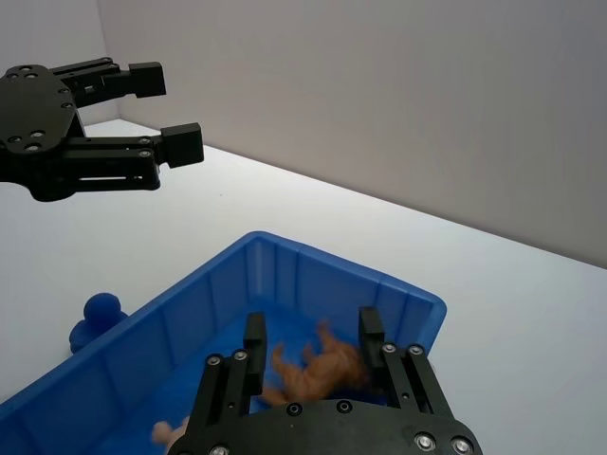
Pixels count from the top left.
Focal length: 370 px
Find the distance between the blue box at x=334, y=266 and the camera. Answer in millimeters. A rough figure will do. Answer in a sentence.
I'd estimate 304 mm.

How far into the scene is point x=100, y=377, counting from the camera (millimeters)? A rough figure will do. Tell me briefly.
Estimated at 231 mm.

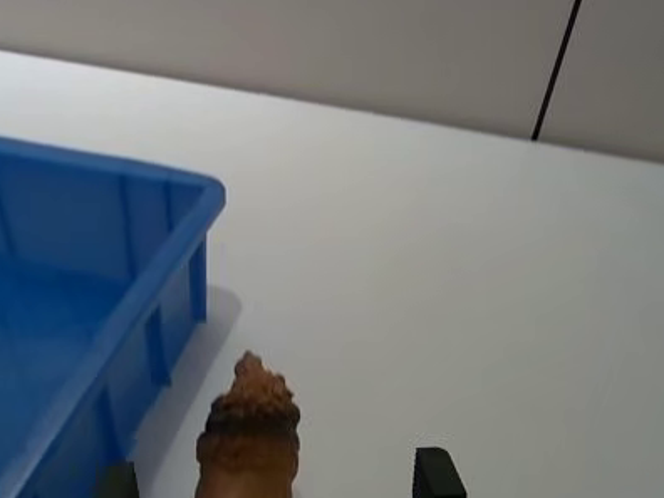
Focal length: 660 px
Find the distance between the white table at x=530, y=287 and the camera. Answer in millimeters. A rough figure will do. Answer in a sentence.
I'd estimate 386 mm.

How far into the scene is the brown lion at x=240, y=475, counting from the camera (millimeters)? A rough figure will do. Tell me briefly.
Estimated at 199 mm.

